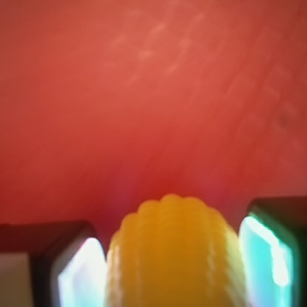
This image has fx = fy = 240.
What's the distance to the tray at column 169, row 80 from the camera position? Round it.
9 centimetres
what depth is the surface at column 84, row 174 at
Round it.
9 centimetres
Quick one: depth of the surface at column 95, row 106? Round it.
9 centimetres
